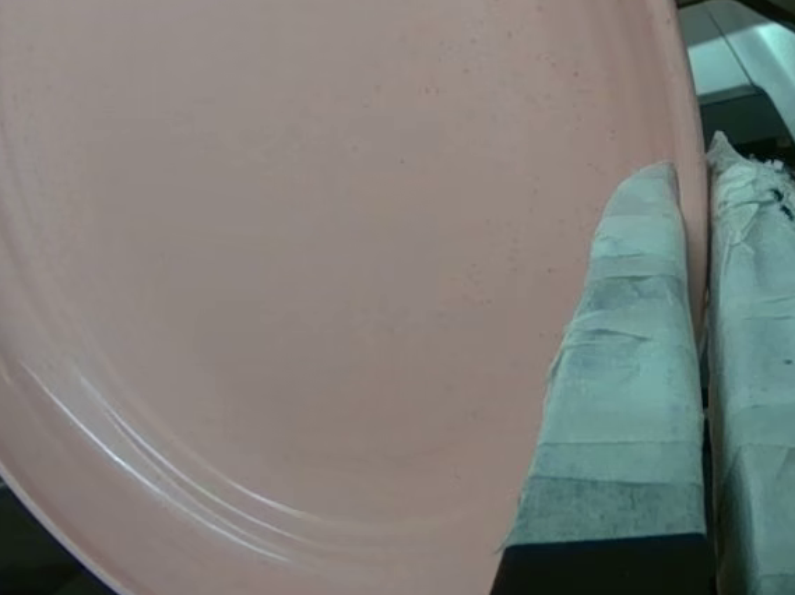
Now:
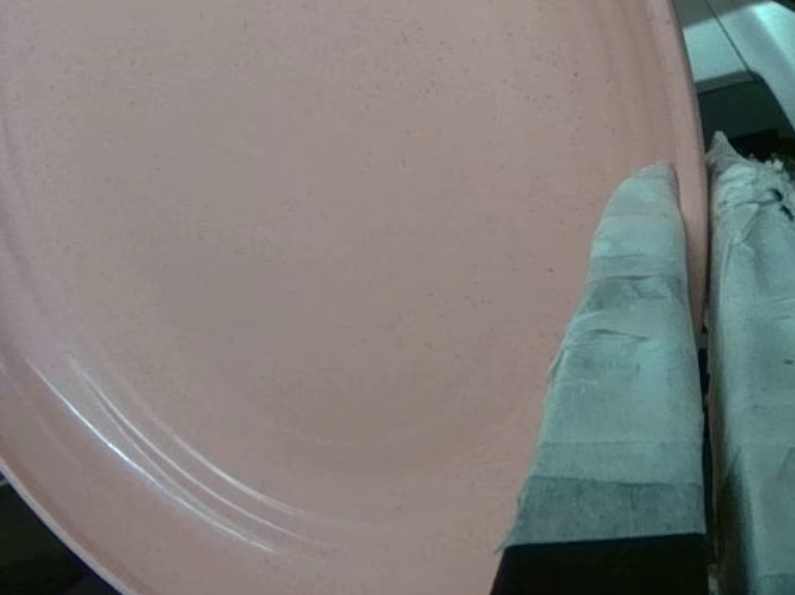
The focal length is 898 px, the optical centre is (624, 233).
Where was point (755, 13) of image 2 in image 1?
[758, 32]
